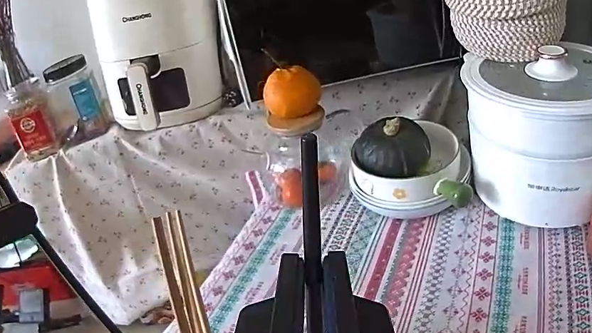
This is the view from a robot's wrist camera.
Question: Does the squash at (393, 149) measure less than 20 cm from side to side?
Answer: yes

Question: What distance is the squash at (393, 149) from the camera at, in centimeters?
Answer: The depth at the squash at (393, 149) is 55.8 cm.

